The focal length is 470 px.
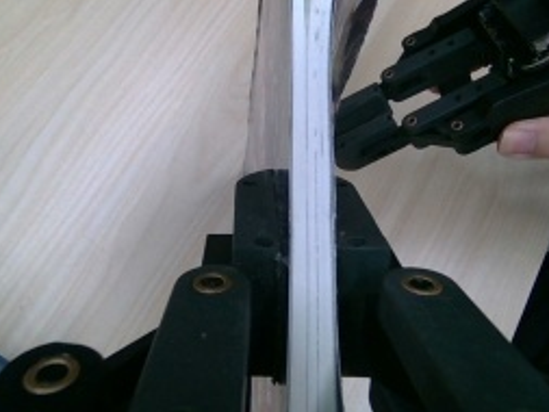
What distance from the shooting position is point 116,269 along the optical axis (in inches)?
12.58

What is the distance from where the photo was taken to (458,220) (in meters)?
0.347

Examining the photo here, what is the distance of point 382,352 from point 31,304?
11.64 inches

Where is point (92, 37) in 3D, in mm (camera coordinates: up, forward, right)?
(137, 372, -149)

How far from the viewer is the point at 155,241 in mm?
327

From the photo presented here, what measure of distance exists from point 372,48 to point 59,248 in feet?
0.938

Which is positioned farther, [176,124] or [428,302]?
[176,124]

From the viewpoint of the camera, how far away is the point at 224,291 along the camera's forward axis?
0.073 metres

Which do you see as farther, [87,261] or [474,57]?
[87,261]

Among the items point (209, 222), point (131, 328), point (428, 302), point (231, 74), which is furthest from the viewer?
point (231, 74)

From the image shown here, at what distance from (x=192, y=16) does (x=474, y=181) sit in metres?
0.259

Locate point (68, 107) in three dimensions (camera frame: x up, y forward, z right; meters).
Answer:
(0.076, 0.353, -0.159)

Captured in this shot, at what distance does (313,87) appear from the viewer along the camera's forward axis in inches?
3.17

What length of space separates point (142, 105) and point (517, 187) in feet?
0.951

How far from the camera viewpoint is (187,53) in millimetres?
373

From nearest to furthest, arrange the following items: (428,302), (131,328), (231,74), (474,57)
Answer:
(428,302) < (474,57) < (131,328) < (231,74)

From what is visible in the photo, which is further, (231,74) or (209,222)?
(231,74)

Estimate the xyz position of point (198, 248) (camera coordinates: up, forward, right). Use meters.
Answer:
(-0.029, 0.328, -0.053)

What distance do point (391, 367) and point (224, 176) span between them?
0.279m

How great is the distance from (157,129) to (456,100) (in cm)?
21.6

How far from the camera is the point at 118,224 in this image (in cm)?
32.9

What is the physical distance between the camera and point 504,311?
1.082 feet

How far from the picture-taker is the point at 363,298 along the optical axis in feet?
0.272
